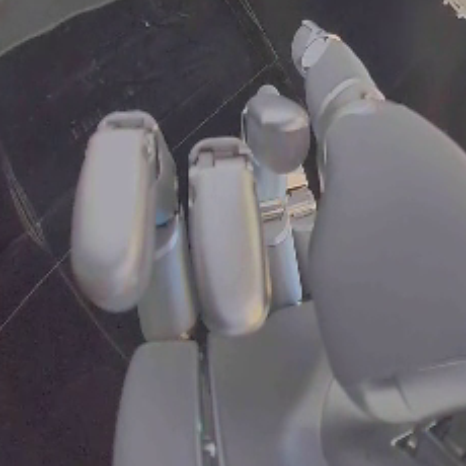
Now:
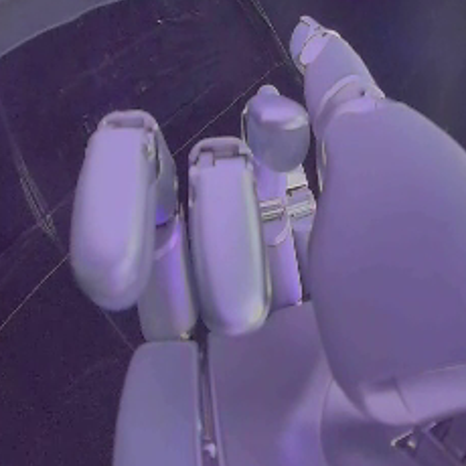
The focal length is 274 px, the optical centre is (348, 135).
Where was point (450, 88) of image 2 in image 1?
[441, 87]
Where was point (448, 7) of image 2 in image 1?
[438, 6]
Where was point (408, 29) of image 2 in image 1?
[398, 28]
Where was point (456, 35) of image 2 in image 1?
[447, 34]
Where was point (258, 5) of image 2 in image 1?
[247, 6]
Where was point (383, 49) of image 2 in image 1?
[373, 49]
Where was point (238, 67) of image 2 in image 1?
[227, 70]
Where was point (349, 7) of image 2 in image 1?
[338, 7]
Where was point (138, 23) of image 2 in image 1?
[126, 27]
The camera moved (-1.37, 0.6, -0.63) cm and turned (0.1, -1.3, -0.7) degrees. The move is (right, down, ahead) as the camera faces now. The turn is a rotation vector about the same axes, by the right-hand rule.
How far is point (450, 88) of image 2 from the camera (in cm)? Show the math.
Match in image 1: (441, 87)
Lens distortion: too large to triangulate
Depth by eye ~ 115.1 cm
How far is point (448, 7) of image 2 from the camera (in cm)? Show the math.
Match in image 1: (438, 6)
Lens distortion: too large to triangulate
Depth by eye ~ 101.0 cm
